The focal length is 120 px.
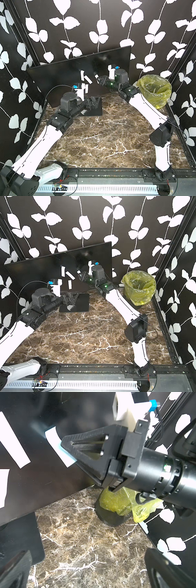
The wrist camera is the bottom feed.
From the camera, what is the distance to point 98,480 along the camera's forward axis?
0.542 feet

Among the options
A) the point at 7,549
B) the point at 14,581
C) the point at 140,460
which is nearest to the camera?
the point at 14,581

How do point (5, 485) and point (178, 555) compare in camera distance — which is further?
point (178, 555)

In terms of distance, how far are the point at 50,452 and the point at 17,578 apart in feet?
0.605

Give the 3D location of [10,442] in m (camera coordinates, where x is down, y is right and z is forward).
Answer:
(-0.061, -0.121, 0.147)

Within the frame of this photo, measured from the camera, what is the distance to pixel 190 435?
0.458 feet

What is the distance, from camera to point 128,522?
732mm

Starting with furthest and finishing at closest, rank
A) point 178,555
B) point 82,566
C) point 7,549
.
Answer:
point 178,555
point 82,566
point 7,549

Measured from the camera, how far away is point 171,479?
14.5 centimetres

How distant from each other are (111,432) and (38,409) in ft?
0.334

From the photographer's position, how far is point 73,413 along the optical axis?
7.50 inches

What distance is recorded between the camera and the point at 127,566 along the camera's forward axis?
20.82 inches

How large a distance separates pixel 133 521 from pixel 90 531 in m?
0.329

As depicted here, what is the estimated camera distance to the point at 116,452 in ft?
0.484

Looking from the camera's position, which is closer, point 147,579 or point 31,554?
point 31,554

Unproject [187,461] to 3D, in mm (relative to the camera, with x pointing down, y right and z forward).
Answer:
(-32, 106, 151)

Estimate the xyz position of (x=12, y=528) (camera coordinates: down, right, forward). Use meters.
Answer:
(0.126, -0.303, 0.380)

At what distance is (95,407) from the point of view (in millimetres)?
216

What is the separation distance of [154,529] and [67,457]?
0.774 meters

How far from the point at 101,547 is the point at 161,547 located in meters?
0.441

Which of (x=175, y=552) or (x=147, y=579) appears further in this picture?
(x=175, y=552)

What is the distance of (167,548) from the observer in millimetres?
729

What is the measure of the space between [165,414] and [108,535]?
689mm
